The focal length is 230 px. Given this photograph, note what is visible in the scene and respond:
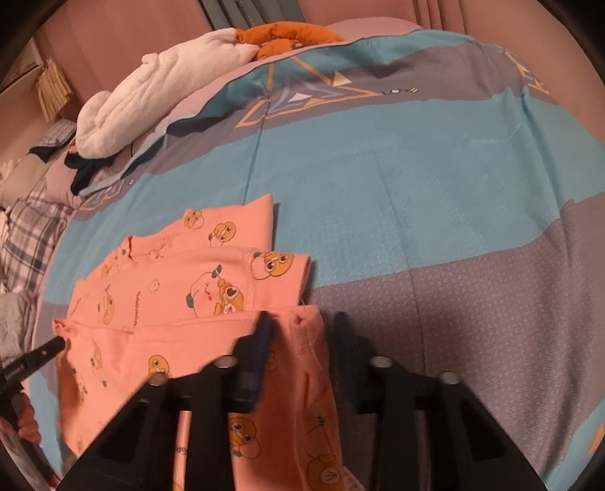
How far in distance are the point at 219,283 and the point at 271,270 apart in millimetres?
40

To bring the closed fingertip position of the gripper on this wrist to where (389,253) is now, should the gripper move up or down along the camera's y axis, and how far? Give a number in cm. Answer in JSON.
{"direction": "up", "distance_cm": 4.0}

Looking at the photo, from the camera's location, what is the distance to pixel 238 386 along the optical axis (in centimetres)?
7.0

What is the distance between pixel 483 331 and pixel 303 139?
0.255m

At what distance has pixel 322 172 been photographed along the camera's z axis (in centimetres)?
20.3

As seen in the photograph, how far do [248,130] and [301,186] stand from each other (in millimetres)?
186

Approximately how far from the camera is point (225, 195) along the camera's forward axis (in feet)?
0.756

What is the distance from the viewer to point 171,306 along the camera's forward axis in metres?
0.151

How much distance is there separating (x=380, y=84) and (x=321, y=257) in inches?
13.94

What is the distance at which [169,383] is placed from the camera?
6.7 cm

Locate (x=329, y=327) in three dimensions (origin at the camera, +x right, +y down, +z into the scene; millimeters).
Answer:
(16, 38, 128)

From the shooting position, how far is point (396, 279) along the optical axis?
0.427 ft

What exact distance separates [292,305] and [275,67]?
424 millimetres

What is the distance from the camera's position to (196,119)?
37.1cm

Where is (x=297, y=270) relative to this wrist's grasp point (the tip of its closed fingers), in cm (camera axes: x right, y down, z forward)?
(-0.4, -3.0, 0.2)

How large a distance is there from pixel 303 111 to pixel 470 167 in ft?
0.813

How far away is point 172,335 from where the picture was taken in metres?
0.131

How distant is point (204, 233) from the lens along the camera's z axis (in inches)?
7.41

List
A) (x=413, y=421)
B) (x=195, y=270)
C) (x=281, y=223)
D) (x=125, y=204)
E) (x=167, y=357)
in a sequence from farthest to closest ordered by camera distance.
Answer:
(x=125, y=204)
(x=281, y=223)
(x=195, y=270)
(x=167, y=357)
(x=413, y=421)

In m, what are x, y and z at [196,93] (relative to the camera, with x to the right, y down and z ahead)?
(-0.236, -0.374, 0.385)

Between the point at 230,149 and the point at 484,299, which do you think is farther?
the point at 230,149

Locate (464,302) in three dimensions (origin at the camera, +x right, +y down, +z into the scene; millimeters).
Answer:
(93, 24, 108)

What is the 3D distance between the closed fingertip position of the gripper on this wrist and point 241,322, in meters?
0.035

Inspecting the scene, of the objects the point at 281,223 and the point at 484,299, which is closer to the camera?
the point at 484,299

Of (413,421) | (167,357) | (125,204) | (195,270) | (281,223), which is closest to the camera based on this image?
(413,421)

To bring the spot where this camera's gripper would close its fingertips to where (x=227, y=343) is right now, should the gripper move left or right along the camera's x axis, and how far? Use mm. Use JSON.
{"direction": "left", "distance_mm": 42}

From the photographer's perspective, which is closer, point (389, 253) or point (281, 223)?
point (389, 253)
